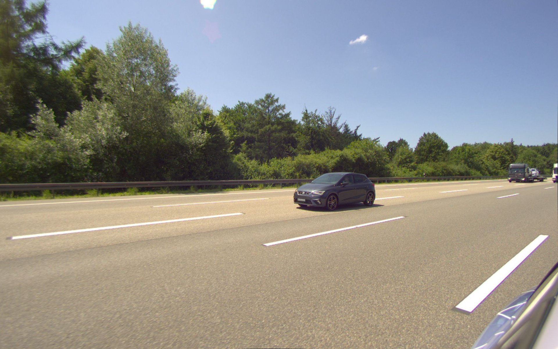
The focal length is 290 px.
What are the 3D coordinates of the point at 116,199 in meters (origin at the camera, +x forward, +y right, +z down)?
(14.23, -7.82, 1.35)

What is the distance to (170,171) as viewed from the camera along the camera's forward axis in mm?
22861

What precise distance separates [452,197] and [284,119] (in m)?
49.0

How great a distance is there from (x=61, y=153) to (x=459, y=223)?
23029 mm

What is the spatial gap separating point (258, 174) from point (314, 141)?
37.4 m

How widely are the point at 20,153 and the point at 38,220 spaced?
46.0ft

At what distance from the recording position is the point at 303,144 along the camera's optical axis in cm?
6152

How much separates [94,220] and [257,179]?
19891 millimetres

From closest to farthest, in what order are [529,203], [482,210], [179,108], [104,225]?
[104,225] < [482,210] < [529,203] < [179,108]

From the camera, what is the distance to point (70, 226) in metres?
7.50

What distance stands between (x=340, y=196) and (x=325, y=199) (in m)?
0.81

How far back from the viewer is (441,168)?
196 feet

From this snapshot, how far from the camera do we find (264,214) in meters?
9.89

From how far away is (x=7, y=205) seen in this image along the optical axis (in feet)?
38.7

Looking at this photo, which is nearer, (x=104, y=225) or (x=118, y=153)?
(x=104, y=225)

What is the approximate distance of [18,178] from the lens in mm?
18063

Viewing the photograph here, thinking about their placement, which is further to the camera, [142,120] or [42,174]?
[142,120]

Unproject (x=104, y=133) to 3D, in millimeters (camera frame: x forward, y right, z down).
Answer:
(19492, -11546, -2432)

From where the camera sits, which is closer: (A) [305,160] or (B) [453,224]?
(B) [453,224]

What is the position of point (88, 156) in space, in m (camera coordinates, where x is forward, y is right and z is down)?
(20.13, -13.05, -0.97)

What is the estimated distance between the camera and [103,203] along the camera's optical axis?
1244cm

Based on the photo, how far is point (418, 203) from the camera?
44.3 ft

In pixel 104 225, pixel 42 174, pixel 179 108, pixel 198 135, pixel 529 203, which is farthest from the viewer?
pixel 179 108
